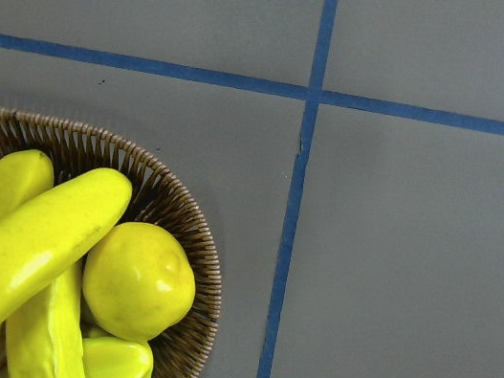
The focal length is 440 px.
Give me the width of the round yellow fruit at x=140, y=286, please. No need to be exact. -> About 7 cm.
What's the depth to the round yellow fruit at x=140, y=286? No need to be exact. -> About 26 cm.
